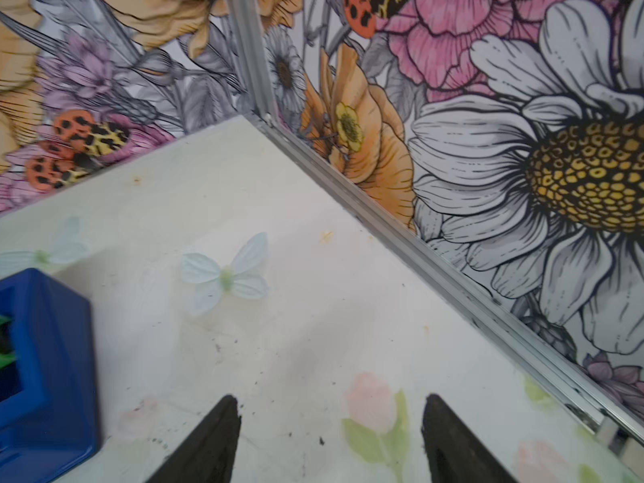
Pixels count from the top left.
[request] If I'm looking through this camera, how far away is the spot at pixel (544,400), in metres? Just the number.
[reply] 0.246
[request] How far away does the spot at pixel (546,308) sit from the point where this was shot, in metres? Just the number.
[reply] 0.263
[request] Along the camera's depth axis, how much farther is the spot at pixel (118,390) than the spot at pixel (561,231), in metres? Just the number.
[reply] 0.041
